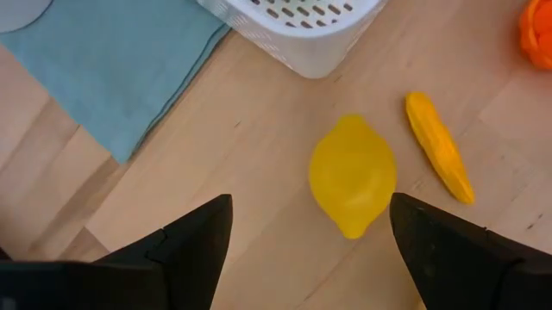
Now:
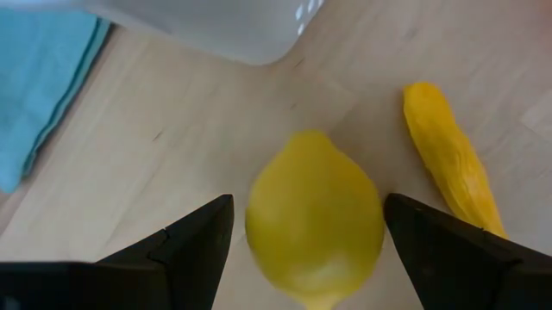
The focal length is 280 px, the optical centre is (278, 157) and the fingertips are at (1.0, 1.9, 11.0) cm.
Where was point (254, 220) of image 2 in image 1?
[315, 173]
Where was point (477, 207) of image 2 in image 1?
[453, 169]
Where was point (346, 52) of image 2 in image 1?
[368, 72]
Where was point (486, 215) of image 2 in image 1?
[460, 178]
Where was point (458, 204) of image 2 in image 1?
[441, 167]
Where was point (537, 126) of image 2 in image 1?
[488, 120]
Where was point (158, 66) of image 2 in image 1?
[242, 78]
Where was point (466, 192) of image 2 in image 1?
[446, 159]
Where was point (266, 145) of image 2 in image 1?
[314, 131]
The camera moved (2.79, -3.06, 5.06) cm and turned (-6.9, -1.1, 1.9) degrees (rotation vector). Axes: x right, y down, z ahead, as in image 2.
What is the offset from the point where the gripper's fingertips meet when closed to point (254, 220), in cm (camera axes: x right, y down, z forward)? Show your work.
Match in image 1: (315, 173)
Lens distortion: small
Without the rotation = (315, 173) rotated by (6.9, 1.1, -1.9) degrees = (320, 138)
Shift in y = 138 − 220 = -82 px
Pixels from centre = 138 − 157 = -19 px
Depth = (focal length × move down − pixels from centre × move ahead) ÷ shift = (280 × (-3.06) − (-19) × 5.06) ÷ (-82) = (-856.8 − (-96.14)) ÷ (-82) = -760.66 ÷ (-82) = 9.3 cm
Right of the camera = (x − centre x) × depth ÷ focal length = (254 − 278) × 9.3 ÷ 280 = -0.8 cm
Down from the camera = (y − centre y) × depth ÷ focal length = (220 − 157) × 9.3 ÷ 280 = 2.1 cm
From the fingertips = (right, down, depth) − fingertips = (-0.8, 2.1, 9.3) − (1.0, 1.9, 11.0) = (-1.8, 0.2, -1.7) cm
Would closing now pinch that exact spot? yes
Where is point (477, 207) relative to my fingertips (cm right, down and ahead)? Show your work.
Match in image 1: (453, 169)
Lens distortion: small
Without the rotation = (453, 169) rotated by (6.9, 1.1, -1.9) degrees = (461, 129)
Shift in y = 129 − 207 = -78 px
Pixels from centre = 129 − 157 = -28 px
Depth = (focal length × move down − pixels from centre × move ahead) ÷ shift = (280 × (-3.06) − (-28) × 5.06) ÷ (-78) = (-856.8 − (-141.68)) ÷ (-78) = -715.12 ÷ (-78) = 9.2 cm
Right of the camera = (x − centre x) × depth ÷ focal length = (477 − 278) × 9.2 ÷ 280 = 6.5 cm
Down from the camera = (y − centre y) × depth ÷ focal length = (207 − 157) × 9.2 ÷ 280 = 1.6 cm
From the fingertips = (right, down, depth) − fingertips = (6.5, 1.6, 9.2) − (1.0, 1.9, 11.0) = (5.5, -0.3, -1.8) cm
Would closing now pinch that exact spot? no
